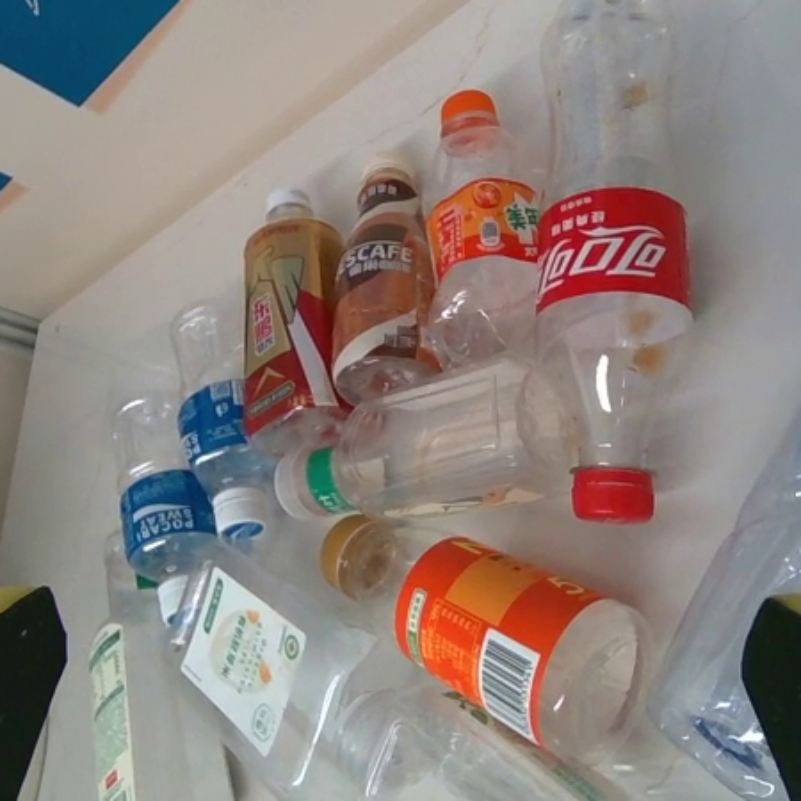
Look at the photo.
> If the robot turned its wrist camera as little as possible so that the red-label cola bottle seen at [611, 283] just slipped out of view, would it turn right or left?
left
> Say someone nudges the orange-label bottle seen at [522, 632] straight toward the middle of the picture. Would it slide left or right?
left
